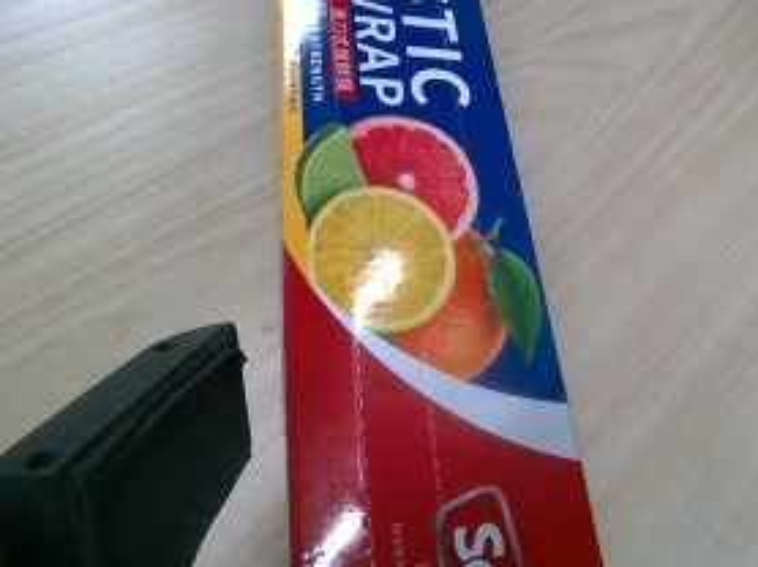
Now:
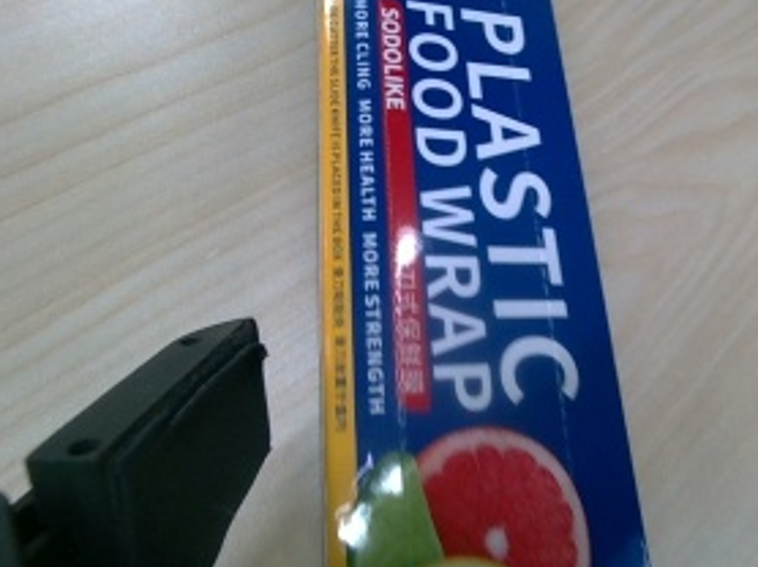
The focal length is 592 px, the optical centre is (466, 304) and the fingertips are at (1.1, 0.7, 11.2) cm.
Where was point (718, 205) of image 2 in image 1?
[615, 78]
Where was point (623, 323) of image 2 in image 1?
[535, 155]
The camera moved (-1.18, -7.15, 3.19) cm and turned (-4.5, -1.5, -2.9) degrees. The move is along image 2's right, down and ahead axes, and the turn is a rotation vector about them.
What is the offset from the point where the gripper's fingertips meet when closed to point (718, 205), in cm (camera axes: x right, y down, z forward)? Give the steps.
Same point in image 1: (615, 78)
Lens distortion: small
With the camera's turn undone = (615, 78) rotated by (4.5, 1.5, 2.9) degrees = (650, 30)
Shift in y = 30 - 205 = -175 px
Pixels from centre = 30 - 304 = -274 px
Depth = (focal length · move down - pixels from centre · move ahead) / shift = (592 · (-7.15) - (-274) · 3.19) / (-175) = (-4232.8 - (-874.06)) / (-175) = -3358.74 / (-175) = 19.2 cm
Right of the camera = (x - centre x) · depth / focal length = (718 - 466) · 19.2 / 592 = 8.2 cm
Down from the camera = (y - centre y) · depth / focal length = (205 - 304) · 19.2 / 592 = -3.2 cm
From the fingertips = (right, down, depth) - fingertips = (8.2, -3.2, 19.2) - (1.1, 0.7, 11.2) = (7.1, -3.9, 8.0) cm
Between the fingers? no
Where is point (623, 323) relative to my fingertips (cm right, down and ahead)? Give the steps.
Same point in image 1: (535, 155)
Lens distortion: small
With the camera's turn undone = (535, 155) rotated by (4.5, 1.5, 2.9) degrees = (561, 108)
Shift in y = 108 - 323 = -215 px
Pixels from centre = 108 - 304 = -196 px
Depth = (focal length · move down - pixels from centre · move ahead) / shift = (592 · (-7.15) - (-196) · 3.19) / (-215) = (-4232.8 - (-625.24)) / (-215) = -3607.56 / (-215) = 16.8 cm
Right of the camera = (x - centre x) · depth / focal length = (623 - 466) · 16.8 / 592 = 4.5 cm
Down from the camera = (y - centre y) · depth / focal length = (323 - 304) · 16.8 / 592 = 0.5 cm
From the fingertips = (right, down, depth) - fingertips = (4.5, 0.5, 16.8) - (1.1, 0.7, 11.2) = (3.4, -0.2, 5.6) cm
Between the fingers? no
